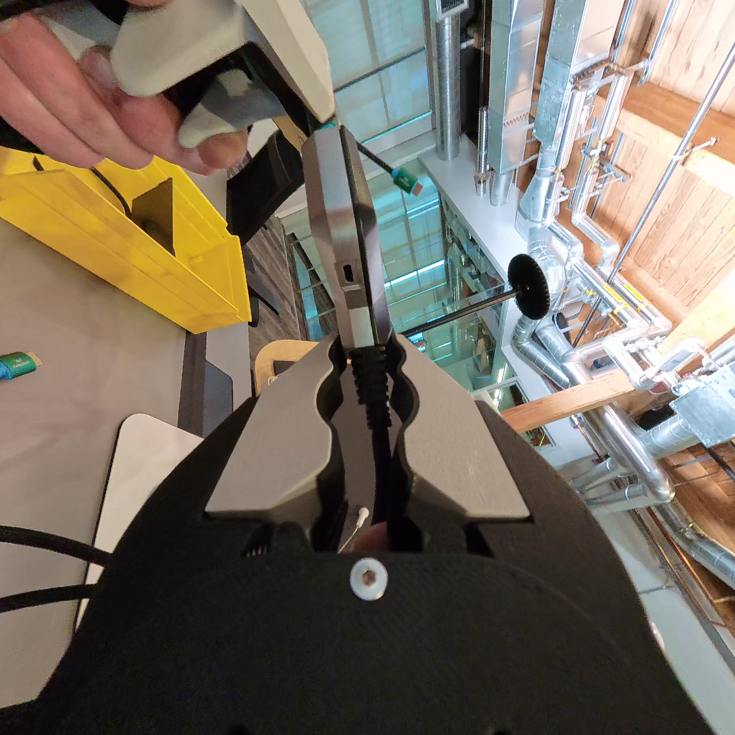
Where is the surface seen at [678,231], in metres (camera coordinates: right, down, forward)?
(2.474, -1.087, 2.456)

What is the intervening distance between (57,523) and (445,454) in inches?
13.88

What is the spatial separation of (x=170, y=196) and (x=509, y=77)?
3.508 metres

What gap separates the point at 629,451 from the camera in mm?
2428

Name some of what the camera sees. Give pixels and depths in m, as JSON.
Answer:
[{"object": "switch", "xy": [342, 238], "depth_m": 0.091}, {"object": "yellow bin", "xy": [139, 238], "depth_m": 0.347}, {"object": "grey table", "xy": [99, 358], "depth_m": 0.350}]

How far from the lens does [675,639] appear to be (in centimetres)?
303.4

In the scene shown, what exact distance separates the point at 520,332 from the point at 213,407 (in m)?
3.669

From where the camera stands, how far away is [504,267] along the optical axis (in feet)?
10.886

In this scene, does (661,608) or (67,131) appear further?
(661,608)

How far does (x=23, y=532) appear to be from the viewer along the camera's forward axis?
0.726 feet

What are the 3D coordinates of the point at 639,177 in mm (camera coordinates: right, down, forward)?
(2286, -1601, 2592)

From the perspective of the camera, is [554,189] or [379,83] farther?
[379,83]

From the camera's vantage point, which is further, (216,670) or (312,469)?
(312,469)

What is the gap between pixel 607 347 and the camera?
2377 millimetres

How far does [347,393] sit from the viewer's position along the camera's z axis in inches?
15.82

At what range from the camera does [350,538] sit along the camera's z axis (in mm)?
306

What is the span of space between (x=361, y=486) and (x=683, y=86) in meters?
3.412

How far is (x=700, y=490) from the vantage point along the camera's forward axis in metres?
2.972
